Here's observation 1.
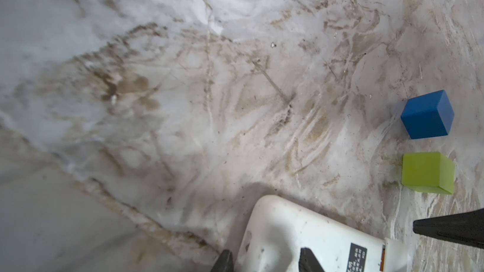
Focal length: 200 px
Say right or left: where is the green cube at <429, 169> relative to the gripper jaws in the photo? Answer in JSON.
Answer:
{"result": "right"}
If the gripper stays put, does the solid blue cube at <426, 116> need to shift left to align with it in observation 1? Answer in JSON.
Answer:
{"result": true}
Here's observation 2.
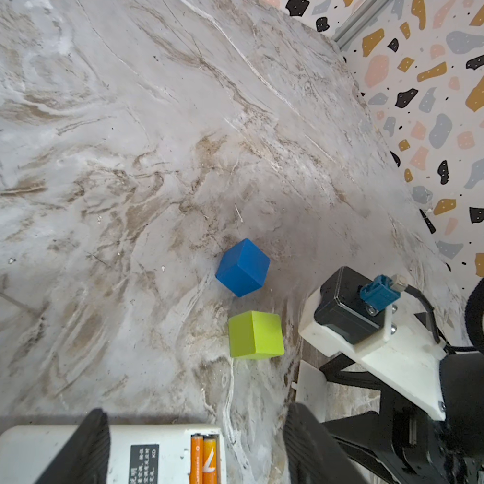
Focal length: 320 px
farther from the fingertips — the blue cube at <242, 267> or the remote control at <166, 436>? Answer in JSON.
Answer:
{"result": "blue cube"}
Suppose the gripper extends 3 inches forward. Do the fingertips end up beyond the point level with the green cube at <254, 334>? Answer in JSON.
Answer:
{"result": false}
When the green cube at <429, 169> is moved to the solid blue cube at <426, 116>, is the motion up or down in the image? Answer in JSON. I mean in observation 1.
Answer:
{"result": "up"}
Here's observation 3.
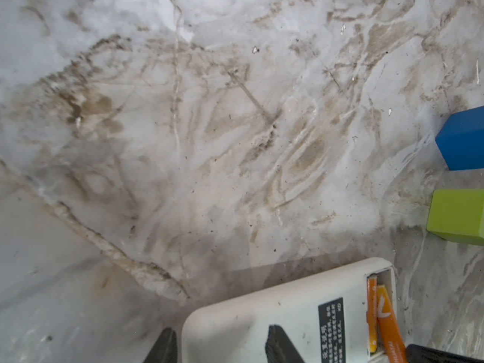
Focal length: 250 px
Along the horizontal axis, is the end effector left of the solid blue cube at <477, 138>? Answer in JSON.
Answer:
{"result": true}
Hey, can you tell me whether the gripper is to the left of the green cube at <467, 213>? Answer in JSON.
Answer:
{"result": true}
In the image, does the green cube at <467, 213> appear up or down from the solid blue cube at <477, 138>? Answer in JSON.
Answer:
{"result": "down"}
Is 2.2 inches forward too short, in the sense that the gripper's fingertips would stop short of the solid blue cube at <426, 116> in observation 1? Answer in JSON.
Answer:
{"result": true}
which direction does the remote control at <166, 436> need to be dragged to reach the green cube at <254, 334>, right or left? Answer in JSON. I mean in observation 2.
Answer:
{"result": "right"}
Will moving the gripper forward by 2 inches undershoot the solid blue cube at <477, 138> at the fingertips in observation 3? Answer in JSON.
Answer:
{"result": true}
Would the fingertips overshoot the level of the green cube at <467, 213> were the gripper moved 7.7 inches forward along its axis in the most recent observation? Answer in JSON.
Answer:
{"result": true}
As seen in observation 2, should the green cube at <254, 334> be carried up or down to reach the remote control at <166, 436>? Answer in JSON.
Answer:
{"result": "down"}
